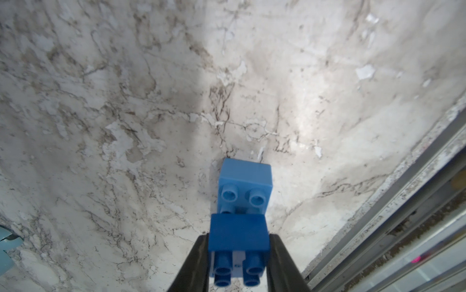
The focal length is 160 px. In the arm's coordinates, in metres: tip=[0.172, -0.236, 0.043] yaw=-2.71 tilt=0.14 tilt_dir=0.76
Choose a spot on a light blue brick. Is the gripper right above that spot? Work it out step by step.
Light blue brick: pixel (245, 182)
Where the gripper would land: (235, 241)
Offset right in the picture ≈ 0.005 m
Offset up in the picture ≈ 0.030 m
Picture right, in the arm's axes = (cos(yaw), sin(yaw)) = (cos(-2.71), sin(-2.71)) = (-0.908, -0.418)
Picture up, in the arm's axes = (-sin(yaw), cos(yaw)) = (0.418, -0.908)
Move = offset right × picture right + offset up × picture up = 0.005 × (-0.908, -0.418) + 0.030 × (0.418, -0.908) = (0.008, -0.029) m
Goal = tip + move = (0.172, -0.236) + (0.008, -0.029) = (0.180, -0.265) m
Length of the move = √(0.008² + (-0.029)²) = 0.030 m
Lined up (within 0.02 m)? 0.030 ≥ 0.02, so no
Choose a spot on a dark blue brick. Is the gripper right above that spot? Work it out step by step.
Dark blue brick: pixel (239, 227)
Where the gripper would land: (235, 241)
Offset right in the picture ≈ 0.003 m
Offset up in the picture ≈ 0.016 m
Picture right, in the arm's axes = (cos(yaw), sin(yaw)) = (cos(-2.71), sin(-2.71)) = (-0.908, -0.418)
Picture up, in the arm's axes = (-sin(yaw), cos(yaw)) = (0.418, -0.908)
Move = offset right × picture right + offset up × picture up = 0.003 × (-0.908, -0.418) + 0.016 × (0.418, -0.908) = (0.004, -0.016) m
Goal = tip + move = (0.172, -0.236) + (0.004, -0.016) = (0.176, -0.252) m
Length of the move = √(0.004² + (-0.016)²) = 0.016 m
Lined up (within 0.02 m)? 0.016 < 0.02, so yes
